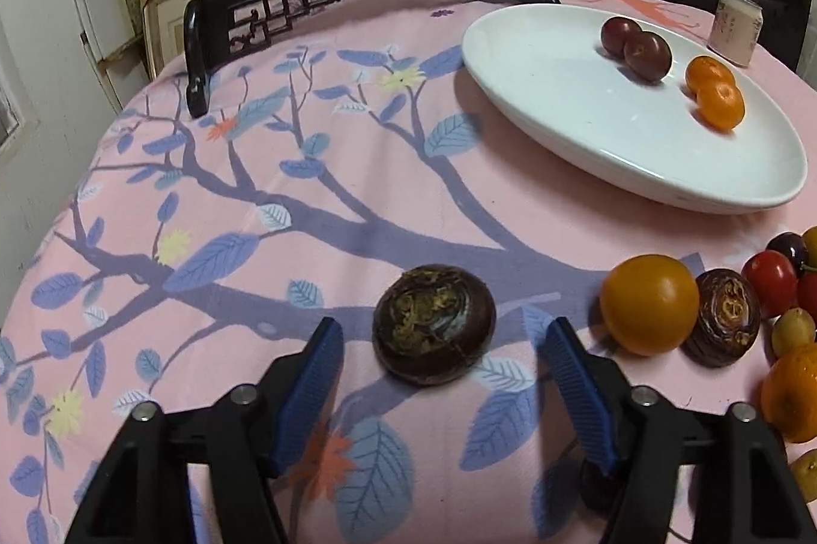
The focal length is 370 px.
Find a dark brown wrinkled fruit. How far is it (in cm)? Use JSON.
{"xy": [434, 322], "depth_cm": 10.7}
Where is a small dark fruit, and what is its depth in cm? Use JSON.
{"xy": [595, 484], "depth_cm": 8.9}
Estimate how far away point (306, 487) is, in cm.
9.1
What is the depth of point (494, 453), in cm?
10.0
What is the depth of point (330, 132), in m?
0.211
